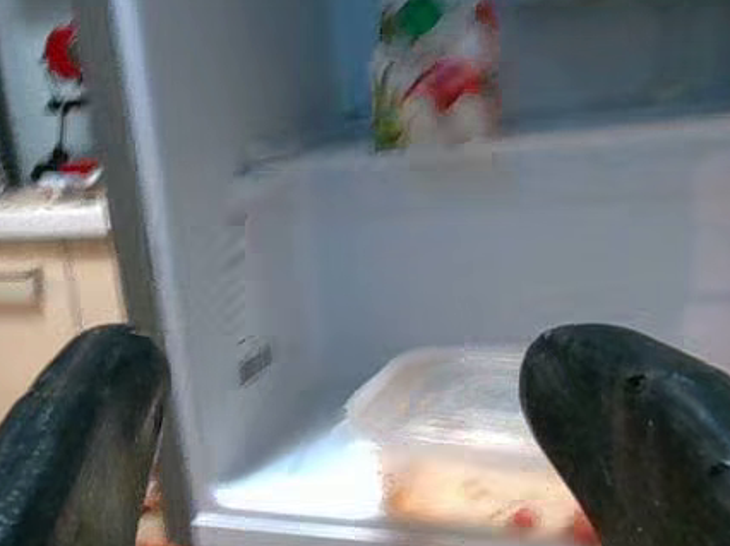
Query: Which has the lower depth value, point (131, 363) or point (233, 65)? Tell me briefly.
Result: Going with point (131, 363).
Query: Any idea how far point (148, 262) is from point (158, 79), in centimetres? Tell me briefly.
Result: I get 9.7 cm.
Query: What is the distance between the camera and point (57, 273), in centimetres? Tell me briefly.
Result: It's about 85.4 cm away.
Query: In this picture, how far from the camera is point (163, 524), in centimetres? Tell me briefly.
Result: Roughly 38.5 cm from the viewpoint.
